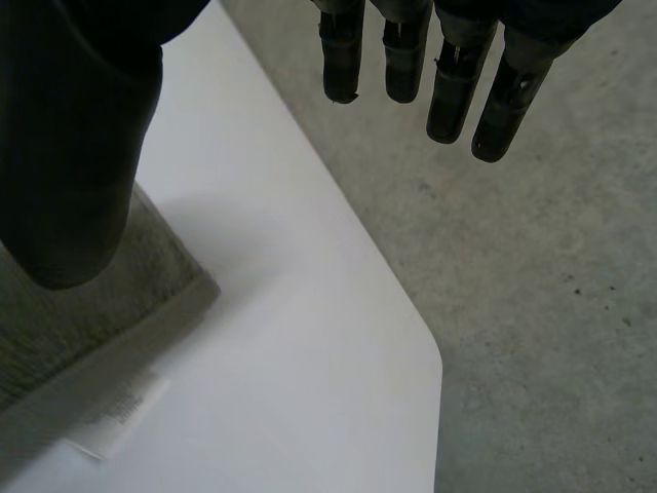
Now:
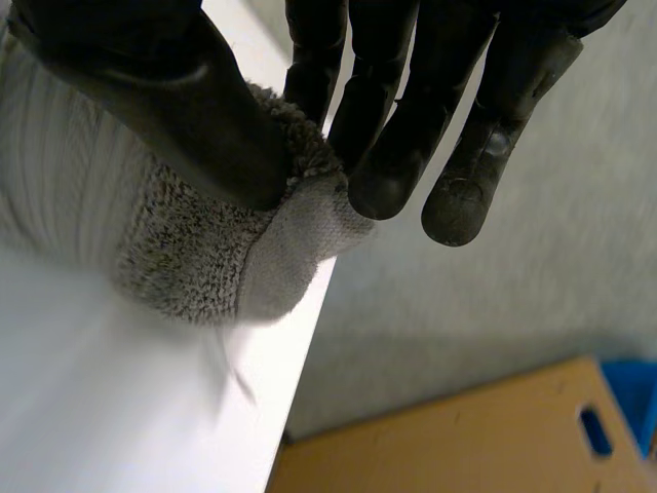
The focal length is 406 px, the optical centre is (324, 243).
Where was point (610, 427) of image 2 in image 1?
out of view
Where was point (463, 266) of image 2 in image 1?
[548, 461]
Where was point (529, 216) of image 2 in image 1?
[631, 422]
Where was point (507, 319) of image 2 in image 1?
out of view
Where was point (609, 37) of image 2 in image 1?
out of view
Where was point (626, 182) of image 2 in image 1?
out of view
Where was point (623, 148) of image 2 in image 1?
out of view
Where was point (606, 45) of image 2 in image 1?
out of view
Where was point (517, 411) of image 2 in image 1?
out of view
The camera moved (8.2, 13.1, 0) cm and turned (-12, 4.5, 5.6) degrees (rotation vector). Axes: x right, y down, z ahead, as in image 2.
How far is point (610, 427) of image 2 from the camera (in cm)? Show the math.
Match in image 1: out of view, so can't triangulate
Estimated depth ~ 64.5 cm
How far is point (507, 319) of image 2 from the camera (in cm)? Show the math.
Match in image 1: out of view, so can't triangulate
Estimated depth ~ 76.6 cm
